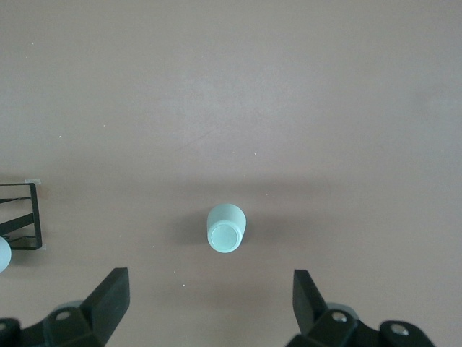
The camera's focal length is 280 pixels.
Operator: how far in front of the tool tip is the light blue cup near 227,220, along the approach
A: 286 mm
B: 821 mm
C: 1391 mm
D: 485 mm
Robot: A
Operator: For this frame, decide whether the end effector is aligned with the light blue cup near 227,220 to within 20 mm.
A: Yes
B: No
Robot: B
